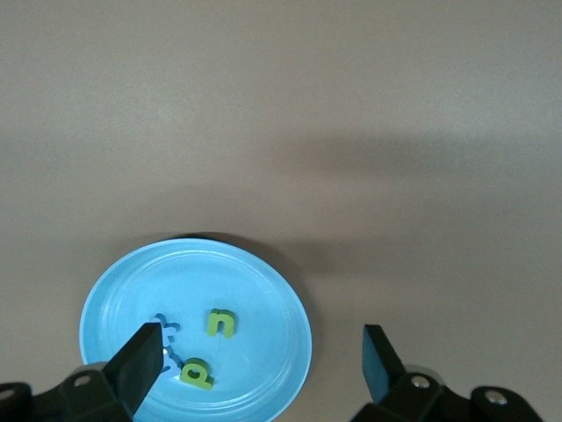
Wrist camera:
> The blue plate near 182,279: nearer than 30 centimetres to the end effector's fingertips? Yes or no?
yes
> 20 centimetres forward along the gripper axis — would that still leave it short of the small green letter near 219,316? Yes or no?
no
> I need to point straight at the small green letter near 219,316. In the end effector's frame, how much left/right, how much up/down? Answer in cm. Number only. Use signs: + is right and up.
(-4.6, -3.9)
